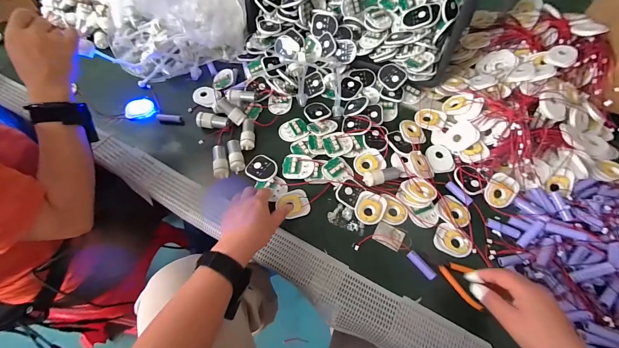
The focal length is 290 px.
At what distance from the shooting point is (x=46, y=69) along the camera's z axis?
0.43 meters

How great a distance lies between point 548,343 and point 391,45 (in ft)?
1.80

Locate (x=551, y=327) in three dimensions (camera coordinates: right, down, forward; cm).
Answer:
(26.1, 16.6, 31.2)

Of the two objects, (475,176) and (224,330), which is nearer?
(224,330)

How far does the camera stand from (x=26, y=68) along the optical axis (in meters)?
0.42

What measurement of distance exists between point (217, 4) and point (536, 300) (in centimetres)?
76.2

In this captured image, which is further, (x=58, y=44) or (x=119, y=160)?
(x=119, y=160)

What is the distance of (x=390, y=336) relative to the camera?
1.396ft

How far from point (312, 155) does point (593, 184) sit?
50.6cm

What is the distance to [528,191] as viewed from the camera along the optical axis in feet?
1.66

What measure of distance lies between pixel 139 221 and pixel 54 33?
1.630 ft

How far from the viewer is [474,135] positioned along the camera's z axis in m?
0.54

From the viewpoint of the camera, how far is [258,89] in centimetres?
62.6

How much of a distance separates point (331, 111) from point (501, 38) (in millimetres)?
413

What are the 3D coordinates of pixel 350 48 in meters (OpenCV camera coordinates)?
(0.089, -0.274, 0.631)

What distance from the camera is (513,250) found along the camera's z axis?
474 millimetres

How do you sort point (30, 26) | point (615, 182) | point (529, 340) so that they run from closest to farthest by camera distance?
point (529, 340) → point (30, 26) → point (615, 182)

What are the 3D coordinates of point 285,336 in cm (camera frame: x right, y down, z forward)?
(-8.9, 59.8, 106.7)

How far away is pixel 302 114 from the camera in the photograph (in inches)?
23.90

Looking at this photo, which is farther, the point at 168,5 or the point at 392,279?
the point at 168,5

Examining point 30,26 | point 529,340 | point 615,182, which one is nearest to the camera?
point 529,340

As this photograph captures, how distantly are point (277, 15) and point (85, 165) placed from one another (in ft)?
1.58

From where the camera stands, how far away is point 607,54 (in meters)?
0.53
